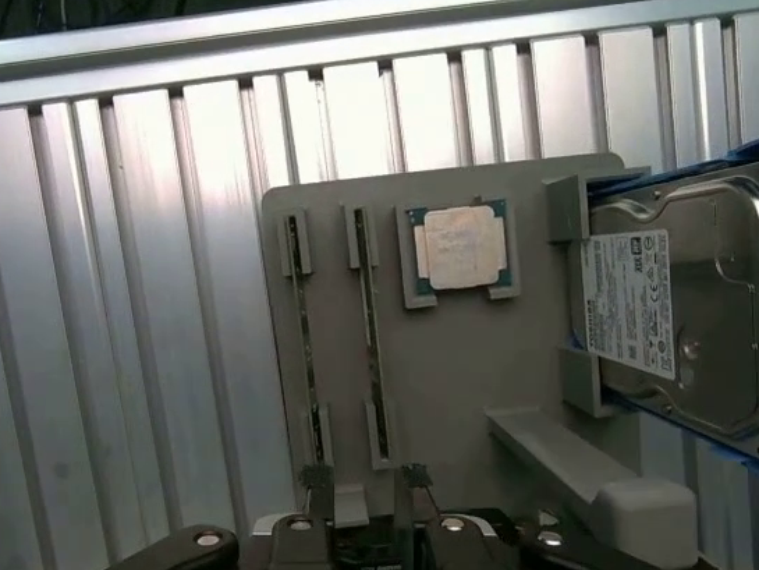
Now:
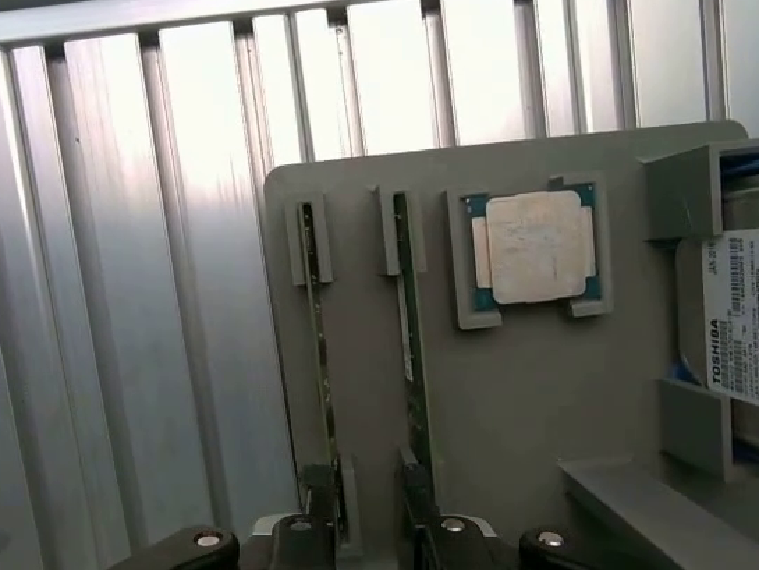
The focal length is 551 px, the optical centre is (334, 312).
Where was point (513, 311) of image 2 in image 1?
[445, 295]
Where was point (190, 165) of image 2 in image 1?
[206, 186]
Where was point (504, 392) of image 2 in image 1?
[442, 356]
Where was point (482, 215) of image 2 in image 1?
[422, 224]
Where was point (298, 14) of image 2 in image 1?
[286, 74]
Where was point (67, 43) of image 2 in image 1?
[115, 97]
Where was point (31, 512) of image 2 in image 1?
[85, 448]
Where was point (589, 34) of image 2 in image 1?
[505, 86]
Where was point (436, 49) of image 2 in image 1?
[390, 96]
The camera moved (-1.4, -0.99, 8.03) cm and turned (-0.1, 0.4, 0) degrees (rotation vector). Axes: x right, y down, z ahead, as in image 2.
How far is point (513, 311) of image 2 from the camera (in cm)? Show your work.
In image 1: (445, 295)
Lens distortion: small
With the camera's turn undone = (445, 295) rotated by (0.1, -0.4, 0) degrees = (441, 294)
Parallax in x = 441 - 513 = -72 px
Pixels from centre = 441 - 334 = 107 px
Depth = (focal length * move right - pixels from centre * move ahead) / parallax = (551 * (-1.4) - 107 * 8.03) / (-72) = (-771.4 - 859.21) / (-72) = -1630.61 / (-72) = 22.6 cm
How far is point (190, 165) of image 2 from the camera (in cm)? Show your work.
In image 1: (206, 186)
Lens distortion: small
With the camera's turn undone = (206, 186) rotated by (0.1, -0.4, 0) degrees = (202, 185)
Parallax in y = 185 - 165 = 20 px
Pixels from centre = 185 - 312 = -127 px
Depth = (focal length * move down - pixels from centre * move ahead) / parallax = (551 * (-0.99) - (-127) * 8.03) / 20 = (-545.49 - (-1019.81)) / 20 = 474.32 / 20 = 23.7 cm
